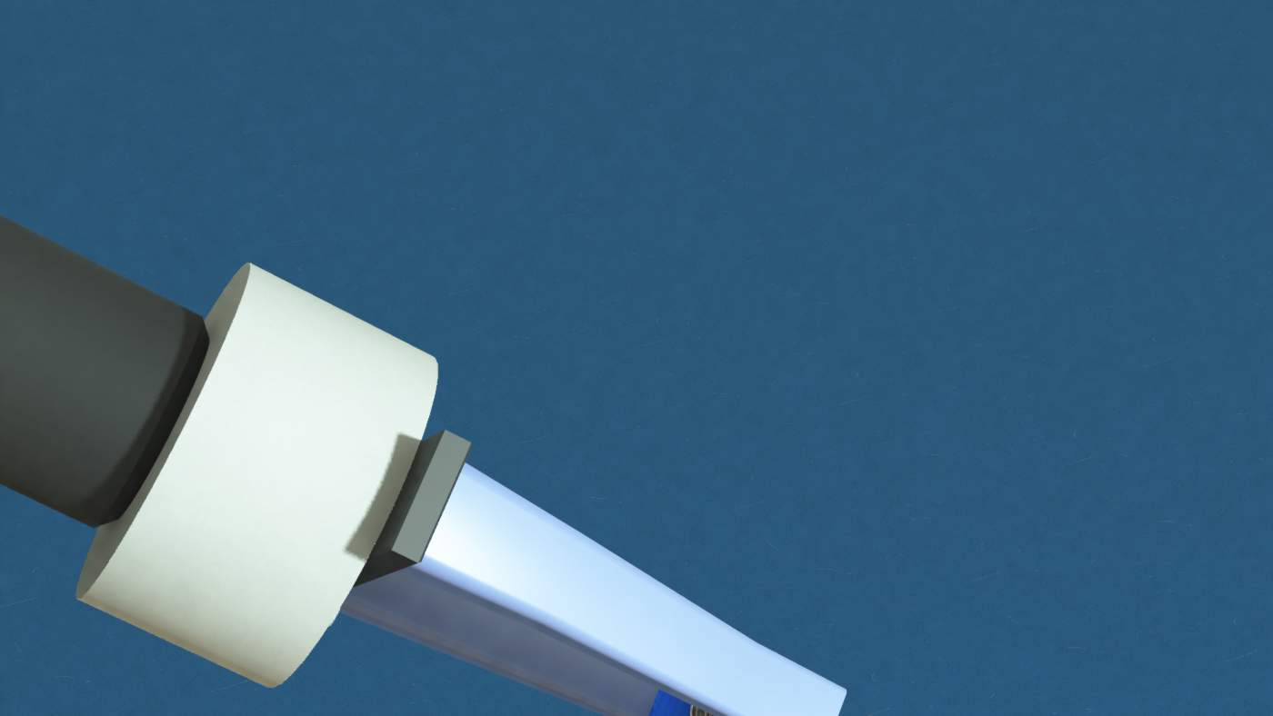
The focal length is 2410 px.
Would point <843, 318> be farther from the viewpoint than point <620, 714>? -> Yes.
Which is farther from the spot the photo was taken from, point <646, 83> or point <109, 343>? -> point <646, 83>
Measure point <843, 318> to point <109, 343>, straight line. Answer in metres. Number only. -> 2.45
